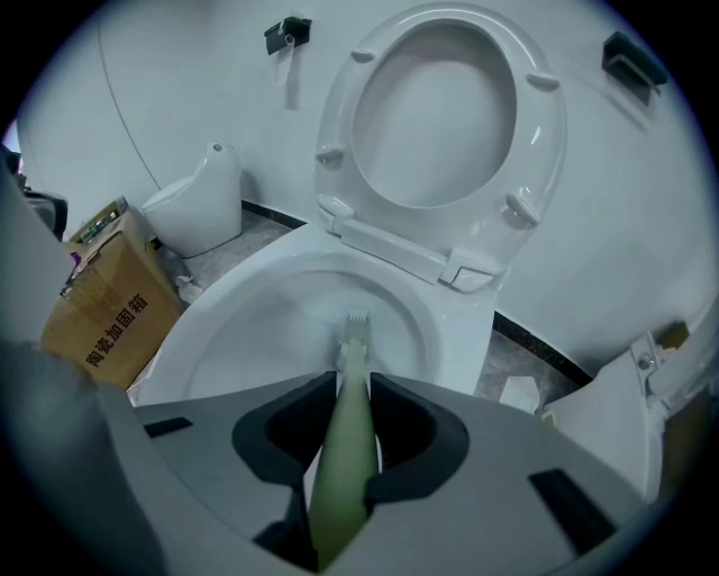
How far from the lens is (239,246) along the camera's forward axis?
3.075 ft

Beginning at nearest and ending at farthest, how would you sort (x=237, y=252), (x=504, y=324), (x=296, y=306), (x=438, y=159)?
(x=438, y=159) < (x=296, y=306) < (x=504, y=324) < (x=237, y=252)

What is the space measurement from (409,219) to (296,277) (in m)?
0.205

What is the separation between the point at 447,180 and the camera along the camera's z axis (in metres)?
0.212

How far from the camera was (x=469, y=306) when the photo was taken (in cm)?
21.8

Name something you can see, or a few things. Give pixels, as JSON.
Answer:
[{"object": "toilet brush", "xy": [343, 443]}]

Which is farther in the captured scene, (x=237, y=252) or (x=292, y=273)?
(x=237, y=252)

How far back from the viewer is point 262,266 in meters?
0.242

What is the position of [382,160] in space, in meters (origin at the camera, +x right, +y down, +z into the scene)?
(0.044, -0.217, 0.239)

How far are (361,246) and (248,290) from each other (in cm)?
18.8

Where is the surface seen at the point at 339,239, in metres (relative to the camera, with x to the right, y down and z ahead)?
(-0.029, -0.095, 0.301)

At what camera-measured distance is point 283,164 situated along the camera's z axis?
2.517 ft

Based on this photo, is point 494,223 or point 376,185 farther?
point 376,185

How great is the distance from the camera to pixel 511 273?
48.9 cm

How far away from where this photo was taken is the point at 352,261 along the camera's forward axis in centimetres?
28.2

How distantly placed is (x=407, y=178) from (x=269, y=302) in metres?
0.308

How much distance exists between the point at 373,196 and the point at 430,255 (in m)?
0.118

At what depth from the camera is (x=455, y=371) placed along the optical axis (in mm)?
159
